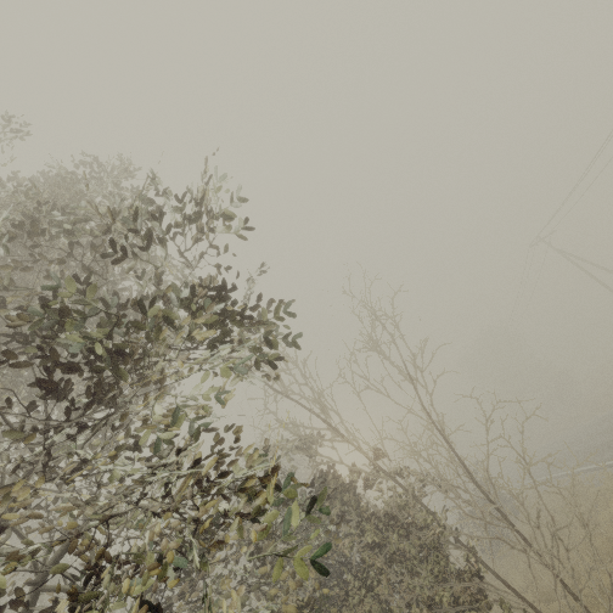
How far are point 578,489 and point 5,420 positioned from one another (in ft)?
74.5

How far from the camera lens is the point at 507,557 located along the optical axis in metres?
19.8

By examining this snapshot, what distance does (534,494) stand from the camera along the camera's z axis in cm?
2665

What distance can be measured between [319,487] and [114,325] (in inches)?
318

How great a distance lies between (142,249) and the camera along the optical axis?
143 inches

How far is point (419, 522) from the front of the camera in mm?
10077

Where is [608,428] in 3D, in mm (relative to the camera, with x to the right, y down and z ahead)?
(18721, 7422, 24505)

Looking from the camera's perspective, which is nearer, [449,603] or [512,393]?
[449,603]

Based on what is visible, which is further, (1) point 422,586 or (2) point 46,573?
(1) point 422,586

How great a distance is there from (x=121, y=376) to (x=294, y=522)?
6.34 feet

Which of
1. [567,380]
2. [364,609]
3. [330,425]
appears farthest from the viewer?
[567,380]

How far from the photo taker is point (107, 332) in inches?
131

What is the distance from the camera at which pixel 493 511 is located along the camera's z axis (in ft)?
71.9

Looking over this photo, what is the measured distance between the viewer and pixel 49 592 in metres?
4.79

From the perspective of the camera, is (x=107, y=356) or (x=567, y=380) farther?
(x=567, y=380)

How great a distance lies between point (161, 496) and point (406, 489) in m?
7.64

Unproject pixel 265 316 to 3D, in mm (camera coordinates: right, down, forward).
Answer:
(-445, 89, 4300)

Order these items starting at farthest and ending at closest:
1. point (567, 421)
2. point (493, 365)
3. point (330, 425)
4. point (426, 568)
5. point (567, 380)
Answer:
point (493, 365), point (567, 380), point (567, 421), point (330, 425), point (426, 568)
